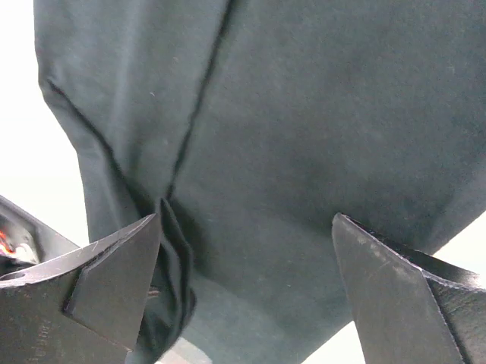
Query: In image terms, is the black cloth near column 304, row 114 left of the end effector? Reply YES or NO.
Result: NO
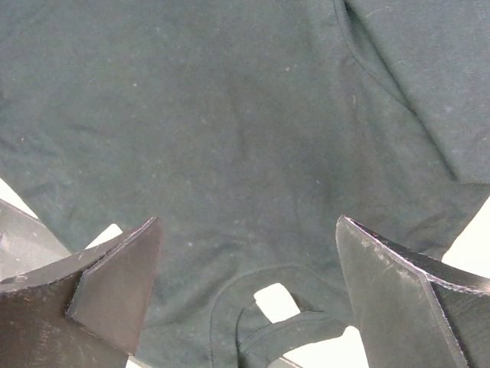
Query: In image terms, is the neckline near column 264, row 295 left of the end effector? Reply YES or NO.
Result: NO
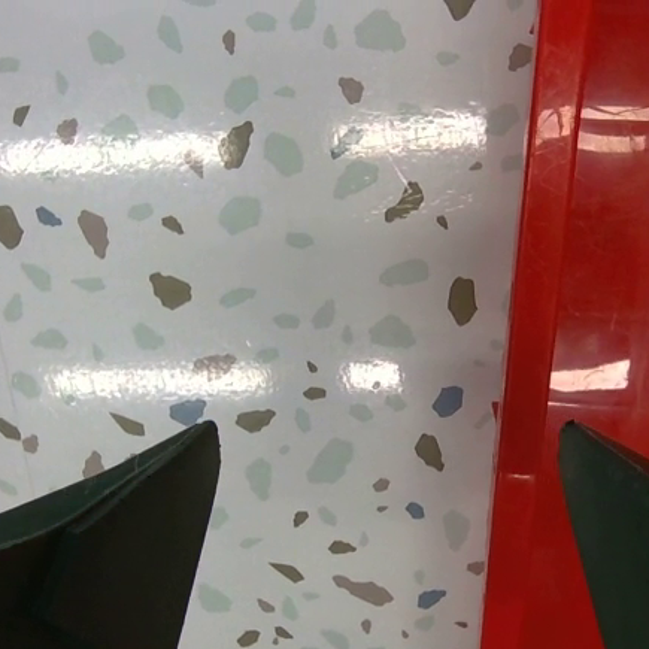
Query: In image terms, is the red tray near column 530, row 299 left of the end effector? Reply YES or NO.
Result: NO
